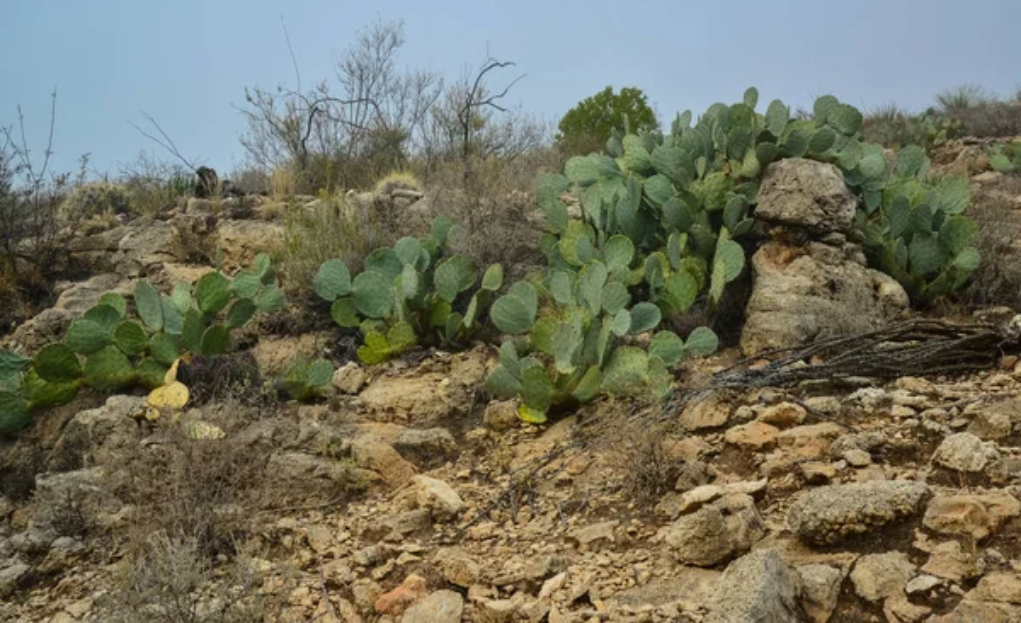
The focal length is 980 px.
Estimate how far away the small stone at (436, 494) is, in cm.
368.6
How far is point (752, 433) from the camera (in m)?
3.668
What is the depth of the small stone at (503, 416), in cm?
452.7
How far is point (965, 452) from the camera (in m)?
3.064
